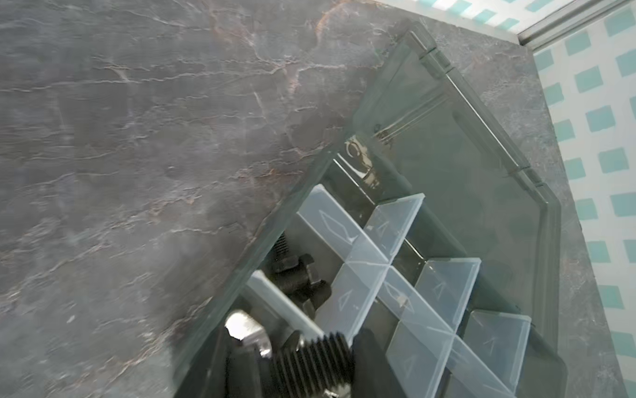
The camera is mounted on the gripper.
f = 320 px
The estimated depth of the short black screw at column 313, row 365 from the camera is 0.092 metres.
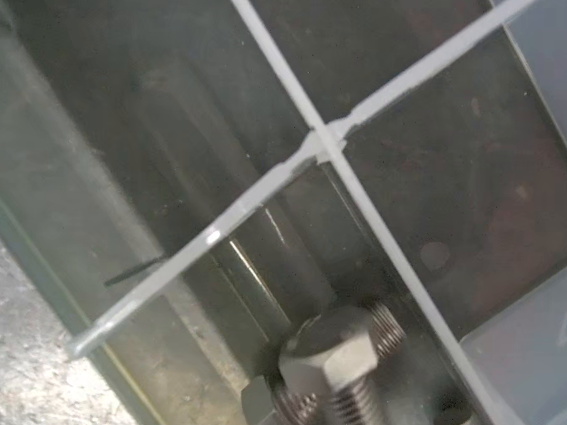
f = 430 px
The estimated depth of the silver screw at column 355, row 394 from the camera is 0.110 metres.
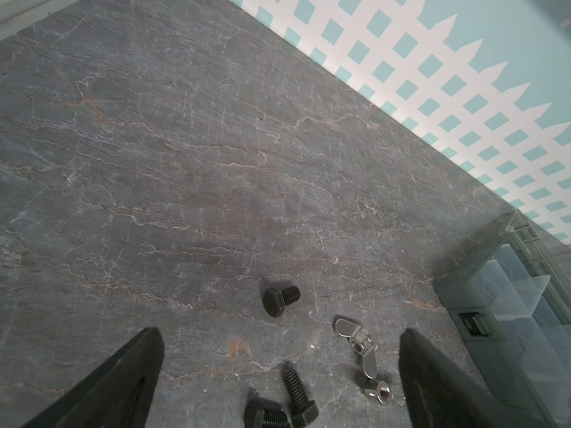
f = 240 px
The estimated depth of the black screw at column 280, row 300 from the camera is 0.215 metres.
